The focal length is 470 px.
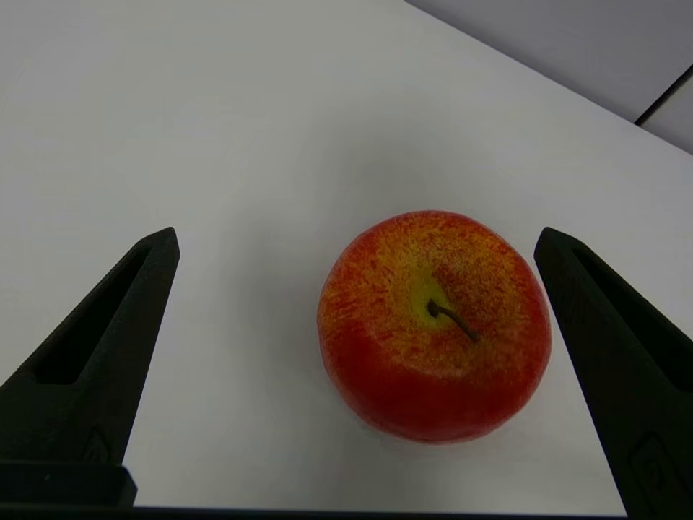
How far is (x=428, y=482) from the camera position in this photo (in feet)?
0.72

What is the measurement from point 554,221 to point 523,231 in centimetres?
1.9

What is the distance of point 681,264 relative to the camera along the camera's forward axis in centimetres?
26.4

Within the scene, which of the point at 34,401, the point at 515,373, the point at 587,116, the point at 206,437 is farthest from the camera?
the point at 587,116

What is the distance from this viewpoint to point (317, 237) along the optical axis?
0.26 metres

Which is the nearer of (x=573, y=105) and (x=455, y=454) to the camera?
(x=455, y=454)

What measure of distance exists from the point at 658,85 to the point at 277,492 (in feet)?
0.99

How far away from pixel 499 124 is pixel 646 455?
245 mm

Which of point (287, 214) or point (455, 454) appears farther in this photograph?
point (287, 214)

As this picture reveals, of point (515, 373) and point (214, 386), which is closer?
point (515, 373)

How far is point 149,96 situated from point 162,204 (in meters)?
0.08

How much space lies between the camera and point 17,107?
0.965ft

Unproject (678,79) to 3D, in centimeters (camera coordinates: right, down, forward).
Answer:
(18.3, -10.0, 27.0)

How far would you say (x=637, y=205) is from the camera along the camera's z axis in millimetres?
277

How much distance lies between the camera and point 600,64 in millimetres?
290

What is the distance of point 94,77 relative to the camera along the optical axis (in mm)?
304

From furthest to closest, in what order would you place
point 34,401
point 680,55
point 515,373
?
point 680,55
point 515,373
point 34,401

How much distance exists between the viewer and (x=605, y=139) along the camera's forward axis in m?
0.29

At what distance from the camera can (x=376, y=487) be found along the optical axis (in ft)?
0.72

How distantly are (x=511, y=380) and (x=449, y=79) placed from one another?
0.753 feet

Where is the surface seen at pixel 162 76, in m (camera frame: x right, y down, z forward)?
(-0.124, -0.124, 0.305)

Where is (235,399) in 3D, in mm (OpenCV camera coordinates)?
(-56, 70, 231)
